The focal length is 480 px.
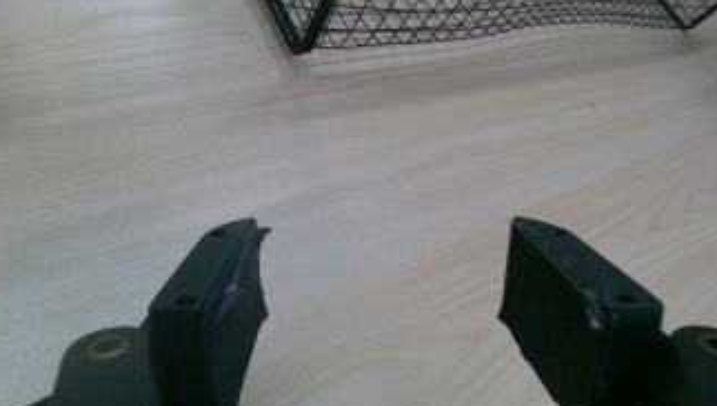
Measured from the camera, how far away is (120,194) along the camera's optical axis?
0.515 ft

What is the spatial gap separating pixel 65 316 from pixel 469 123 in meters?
0.192

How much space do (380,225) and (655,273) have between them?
0.156 meters

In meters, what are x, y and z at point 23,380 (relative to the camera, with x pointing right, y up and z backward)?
(-0.091, -0.048, -0.123)

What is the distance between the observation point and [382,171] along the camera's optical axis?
0.207 meters

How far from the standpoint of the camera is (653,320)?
0.069 metres

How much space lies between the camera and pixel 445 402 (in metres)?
0.171

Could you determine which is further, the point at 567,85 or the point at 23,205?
the point at 567,85

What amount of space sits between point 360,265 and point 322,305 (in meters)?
0.023

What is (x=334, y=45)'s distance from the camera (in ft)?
0.752

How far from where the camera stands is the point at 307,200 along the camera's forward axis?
0.609 ft

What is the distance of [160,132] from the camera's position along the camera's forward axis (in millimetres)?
173

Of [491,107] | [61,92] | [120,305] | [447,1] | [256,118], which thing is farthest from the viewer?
[447,1]

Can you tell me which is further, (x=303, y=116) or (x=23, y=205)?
(x=303, y=116)

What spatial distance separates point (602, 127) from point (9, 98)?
0.957 feet

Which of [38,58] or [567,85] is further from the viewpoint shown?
[567,85]

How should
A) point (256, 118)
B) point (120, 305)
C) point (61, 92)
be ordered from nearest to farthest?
point (120, 305)
point (61, 92)
point (256, 118)

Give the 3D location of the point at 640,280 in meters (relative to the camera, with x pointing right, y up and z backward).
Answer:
(0.140, -0.039, -0.243)

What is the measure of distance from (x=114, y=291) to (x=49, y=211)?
0.107ft

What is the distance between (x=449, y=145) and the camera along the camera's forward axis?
0.231 metres

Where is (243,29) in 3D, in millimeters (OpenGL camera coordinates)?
(-50, 75, -211)

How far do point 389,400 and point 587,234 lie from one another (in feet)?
0.460

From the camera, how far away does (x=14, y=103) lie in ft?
0.510
